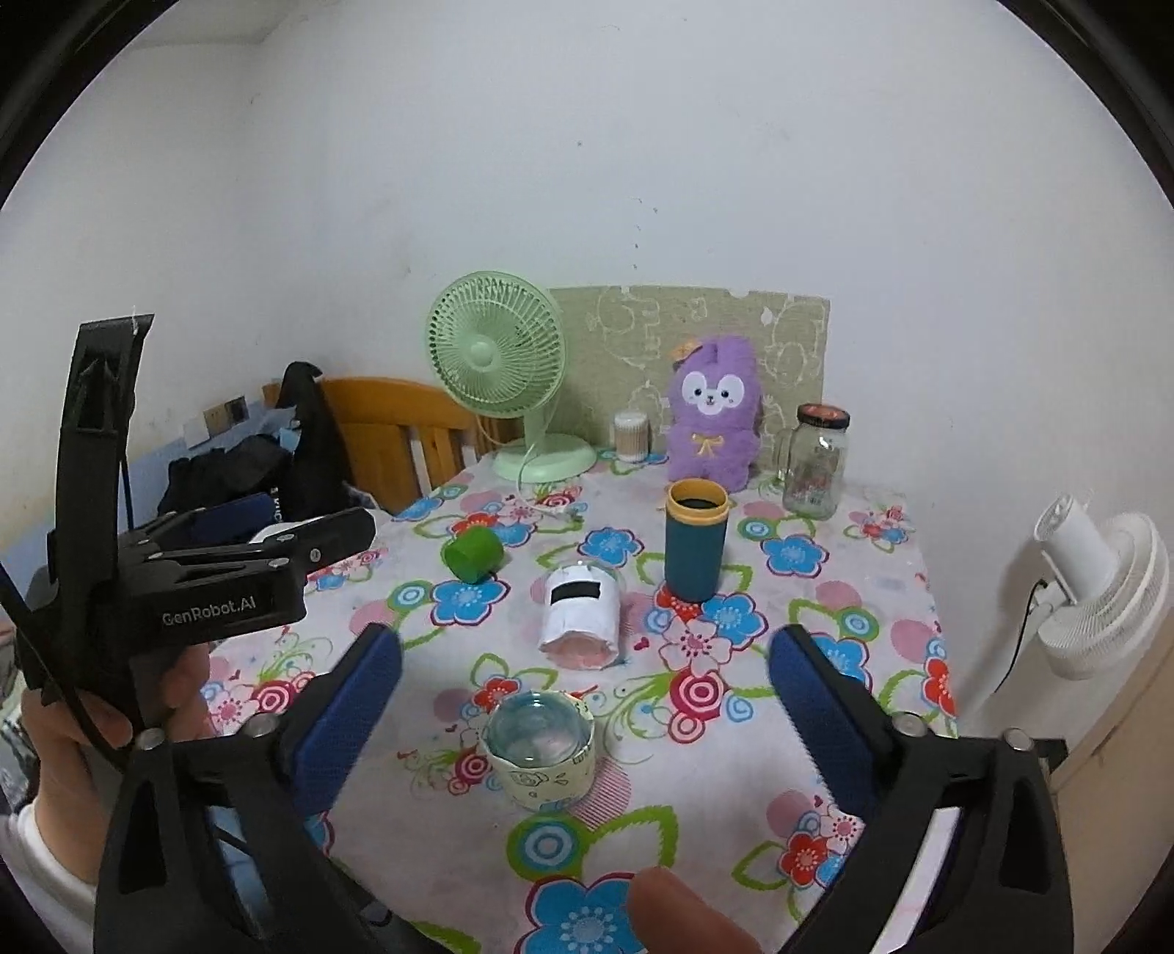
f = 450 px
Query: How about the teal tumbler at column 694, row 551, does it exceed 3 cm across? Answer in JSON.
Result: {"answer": true}
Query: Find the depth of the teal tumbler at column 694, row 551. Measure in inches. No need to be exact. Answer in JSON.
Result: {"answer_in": 16}
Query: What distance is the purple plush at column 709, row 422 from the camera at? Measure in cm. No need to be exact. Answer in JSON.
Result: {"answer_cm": 61}
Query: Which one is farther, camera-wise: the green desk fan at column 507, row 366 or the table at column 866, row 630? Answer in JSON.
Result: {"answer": "green desk fan"}
